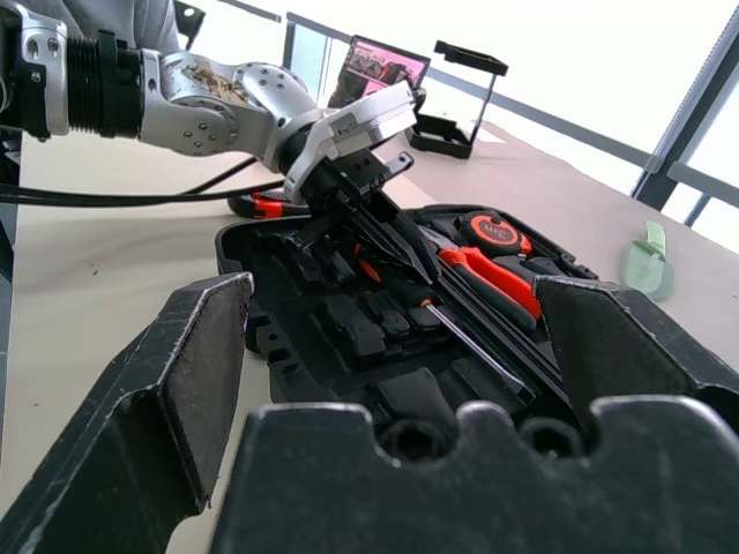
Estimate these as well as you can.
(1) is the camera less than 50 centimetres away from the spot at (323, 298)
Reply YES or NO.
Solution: YES
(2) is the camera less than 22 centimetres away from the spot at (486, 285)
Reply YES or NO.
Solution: NO
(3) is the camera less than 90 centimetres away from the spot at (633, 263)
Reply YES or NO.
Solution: YES
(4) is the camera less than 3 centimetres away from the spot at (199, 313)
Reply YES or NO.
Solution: NO
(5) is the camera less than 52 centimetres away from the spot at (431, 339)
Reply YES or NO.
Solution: YES
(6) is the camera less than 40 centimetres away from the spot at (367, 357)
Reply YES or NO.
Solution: YES
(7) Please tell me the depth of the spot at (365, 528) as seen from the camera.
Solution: 3.6 centimetres
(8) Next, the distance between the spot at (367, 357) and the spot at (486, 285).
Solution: 10.5 centimetres
